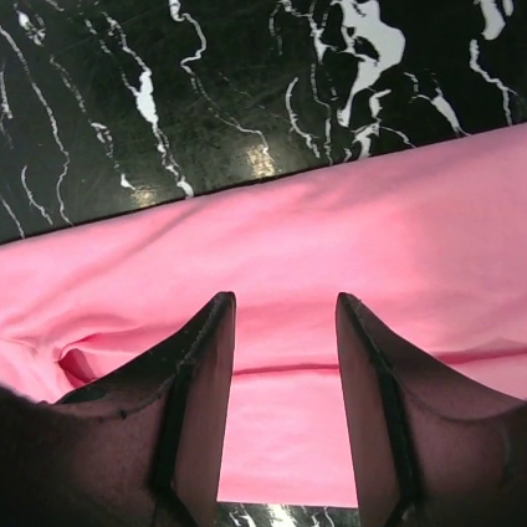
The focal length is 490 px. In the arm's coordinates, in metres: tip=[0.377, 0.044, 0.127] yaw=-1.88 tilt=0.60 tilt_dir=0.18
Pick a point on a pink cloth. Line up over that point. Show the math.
Pink cloth: at (517, 251)
Going straight down, the gripper lands at: (351, 209)
Error right in the picture ~ 0.080 m
Error up in the picture ~ -0.015 m
Picture right, in the arm's axes = (cos(yaw), sin(yaw)) = (cos(-1.88), sin(-1.88)) = (-0.304, -0.953)
Picture up, in the arm's axes = (-sin(yaw), cos(yaw)) = (0.953, -0.304)
Move = error right * picture right + error up * picture up = 0.080 * (-0.304, -0.953) + (-0.015) * (0.953, -0.304) = (-0.039, -0.072) m
Target = tip + move = (0.377, 0.044) + (-0.039, -0.072) = (0.338, -0.028) m
Length of the move = sqrt((-0.039)**2 + (-0.072)**2) = 0.082 m
Lined up before moving (within 0.02 m)? 0.082 >= 0.02, so no
